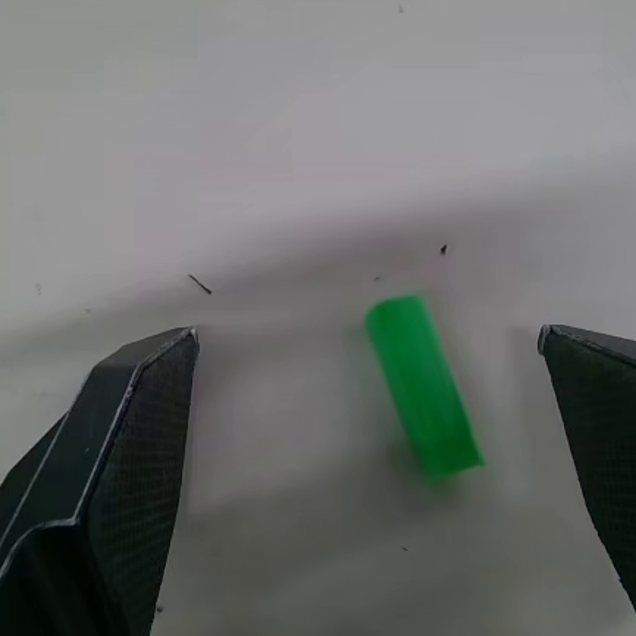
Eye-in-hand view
Question: What's the depth to the cap seen at [423, 384], in cm? Digits only.
Answer: 11

Question: How long do you think the cap seen at [423, 384] is, in cm? Digits only.
Answer: 3

